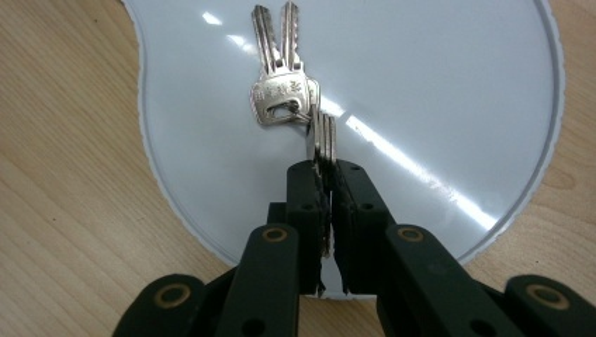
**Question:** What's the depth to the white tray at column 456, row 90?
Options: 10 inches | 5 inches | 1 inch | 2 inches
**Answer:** 5 inches

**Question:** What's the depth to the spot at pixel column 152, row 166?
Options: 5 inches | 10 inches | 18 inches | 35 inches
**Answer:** 5 inches

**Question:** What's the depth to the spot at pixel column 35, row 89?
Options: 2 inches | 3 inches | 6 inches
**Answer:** 6 inches

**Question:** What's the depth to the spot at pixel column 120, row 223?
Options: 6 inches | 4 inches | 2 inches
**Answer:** 6 inches

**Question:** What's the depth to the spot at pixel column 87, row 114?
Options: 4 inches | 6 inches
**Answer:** 6 inches

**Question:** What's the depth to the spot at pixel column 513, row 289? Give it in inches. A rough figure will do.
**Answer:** 2 inches

